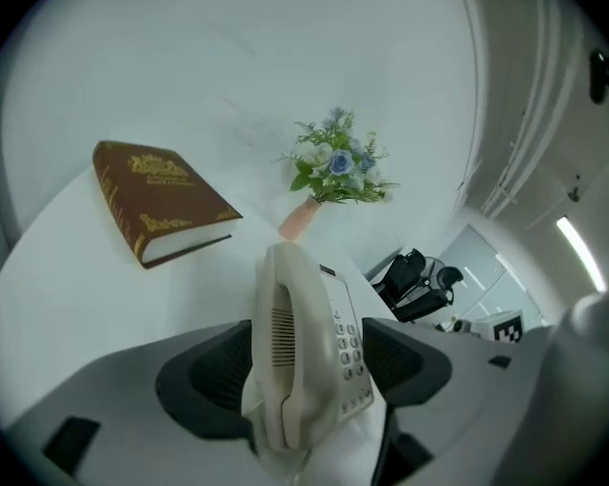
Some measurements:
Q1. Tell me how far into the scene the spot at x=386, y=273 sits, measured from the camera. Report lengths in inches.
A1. I'd say 67.1in.

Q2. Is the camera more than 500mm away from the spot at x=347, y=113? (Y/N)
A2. N

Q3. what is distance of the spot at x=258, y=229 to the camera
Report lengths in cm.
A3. Roughly 35.6cm from the viewpoint.

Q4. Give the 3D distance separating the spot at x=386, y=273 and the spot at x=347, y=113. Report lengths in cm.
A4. Looks like 180.7cm.

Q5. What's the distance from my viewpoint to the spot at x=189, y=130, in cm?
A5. 23.8cm or so.

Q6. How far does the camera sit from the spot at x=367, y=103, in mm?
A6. Around 356mm.

